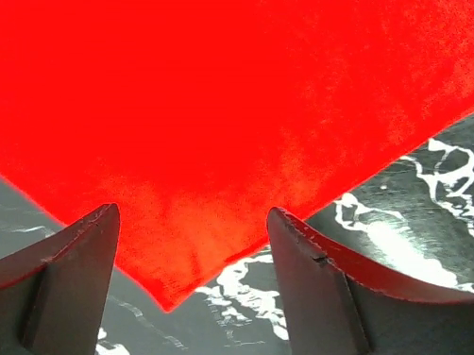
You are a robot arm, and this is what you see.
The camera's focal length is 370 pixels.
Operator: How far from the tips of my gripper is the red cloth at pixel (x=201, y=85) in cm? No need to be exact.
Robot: Roughly 7 centimeters
